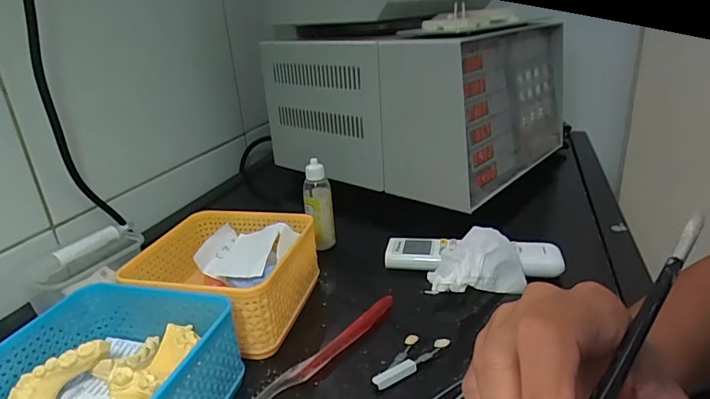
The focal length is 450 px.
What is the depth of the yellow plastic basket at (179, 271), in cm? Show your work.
Endpoints: (116, 277), (319, 277)
Actual span ≈ 18.0 cm
Span in pixels = 319 - 116 = 203 px
Depth = focal length * actual span / span in pixels = 450 * 18.0 / 203 = 39.9 cm
